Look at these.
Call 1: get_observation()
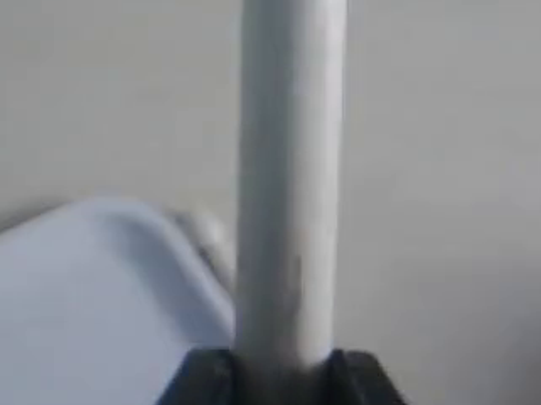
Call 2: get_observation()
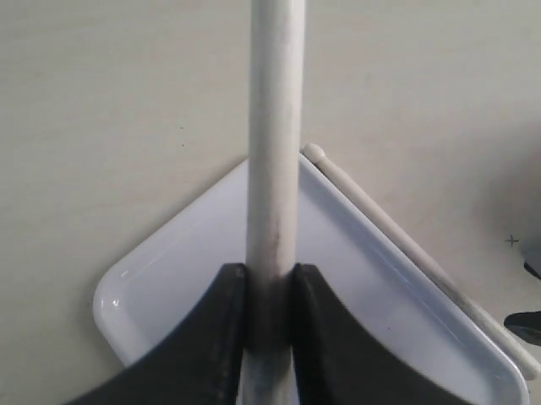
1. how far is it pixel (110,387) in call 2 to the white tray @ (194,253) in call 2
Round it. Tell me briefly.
My estimate is 26 centimeters.
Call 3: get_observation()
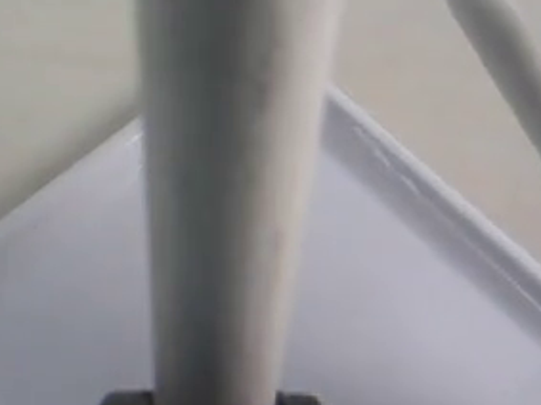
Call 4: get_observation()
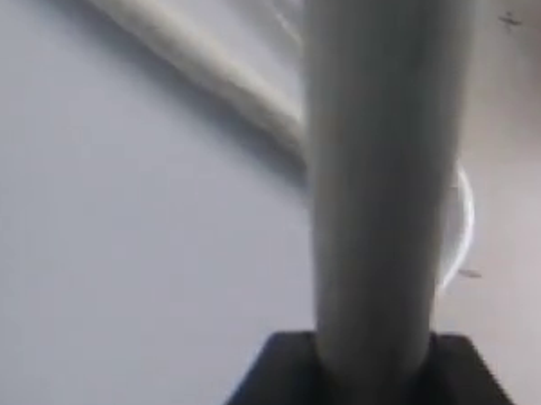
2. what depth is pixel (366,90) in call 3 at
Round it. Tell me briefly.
Close to 39 centimeters.
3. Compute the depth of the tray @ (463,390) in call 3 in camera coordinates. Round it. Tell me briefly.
About 34 centimeters.
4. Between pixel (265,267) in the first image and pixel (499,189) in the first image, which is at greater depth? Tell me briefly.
Pixel (499,189) in the first image.
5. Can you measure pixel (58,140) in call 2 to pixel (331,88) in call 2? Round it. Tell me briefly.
~24 centimeters
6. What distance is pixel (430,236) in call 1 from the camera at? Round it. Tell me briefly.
Roughly 35 centimeters from the viewpoint.
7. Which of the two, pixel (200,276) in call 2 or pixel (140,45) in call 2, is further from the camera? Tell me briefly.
Pixel (140,45) in call 2 is further away.
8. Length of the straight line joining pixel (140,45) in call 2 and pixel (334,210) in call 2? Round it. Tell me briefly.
23 centimeters
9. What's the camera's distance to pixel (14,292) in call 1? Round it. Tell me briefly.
About 29 centimeters.
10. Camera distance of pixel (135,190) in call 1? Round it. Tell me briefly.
Roughly 32 centimeters.
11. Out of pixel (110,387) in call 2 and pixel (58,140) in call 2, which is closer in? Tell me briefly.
Pixel (110,387) in call 2 is closest.
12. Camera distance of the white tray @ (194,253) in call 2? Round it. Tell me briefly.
About 31 centimeters from the camera.
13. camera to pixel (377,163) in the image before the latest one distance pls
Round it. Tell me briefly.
Its depth is about 38 centimeters.
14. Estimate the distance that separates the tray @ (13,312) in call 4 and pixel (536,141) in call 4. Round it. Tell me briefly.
Just about 20 centimeters.
